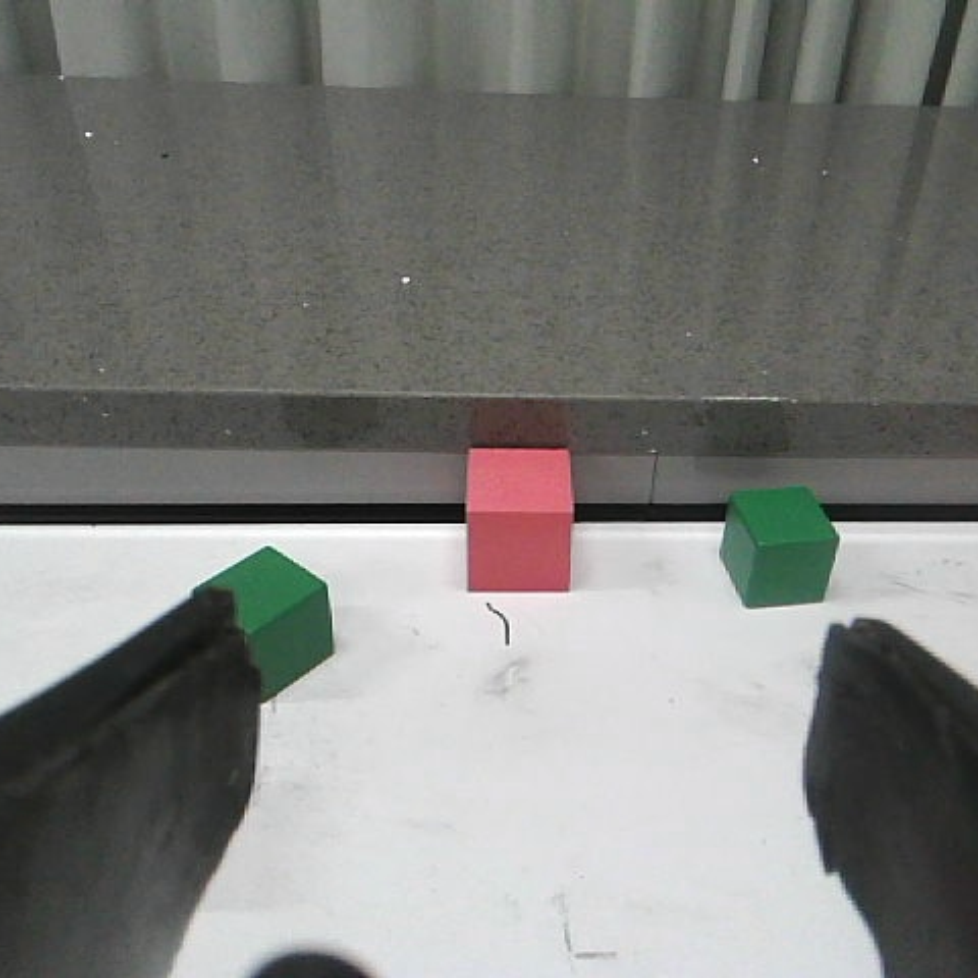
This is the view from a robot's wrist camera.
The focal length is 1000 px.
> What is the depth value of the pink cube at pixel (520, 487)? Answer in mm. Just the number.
561
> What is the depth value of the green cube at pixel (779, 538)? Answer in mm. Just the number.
552
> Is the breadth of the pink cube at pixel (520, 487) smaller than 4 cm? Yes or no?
No
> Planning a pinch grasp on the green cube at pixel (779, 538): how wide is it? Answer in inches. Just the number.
3
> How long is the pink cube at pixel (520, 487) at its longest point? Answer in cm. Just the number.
8
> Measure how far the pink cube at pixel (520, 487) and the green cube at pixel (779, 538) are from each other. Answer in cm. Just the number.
15
